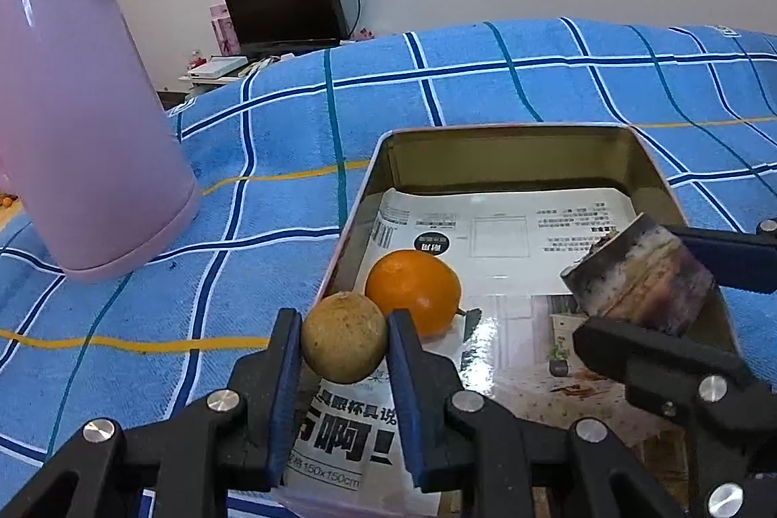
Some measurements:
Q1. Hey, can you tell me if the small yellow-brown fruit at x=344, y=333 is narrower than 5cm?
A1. Yes.

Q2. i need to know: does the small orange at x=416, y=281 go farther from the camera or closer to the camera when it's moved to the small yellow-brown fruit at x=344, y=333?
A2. Closer.

